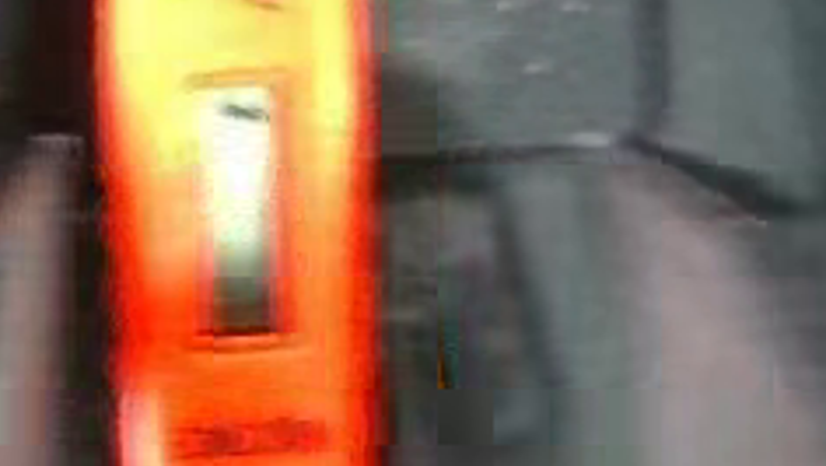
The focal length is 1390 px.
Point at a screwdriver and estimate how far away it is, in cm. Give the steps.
Location: (232, 19)
Edges: (100, 51), (365, 40)
Size in the image = sqrt((365 - 100)^2 + (51 - 40)^2) = 265 px
Actual size: about 1.8 cm
Depth = focal length * actual size / size in the image = 1390 * 1.8 / 265 = 9.4 cm
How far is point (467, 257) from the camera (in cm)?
10.3
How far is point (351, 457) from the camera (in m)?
0.095
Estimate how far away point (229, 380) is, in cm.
9.3
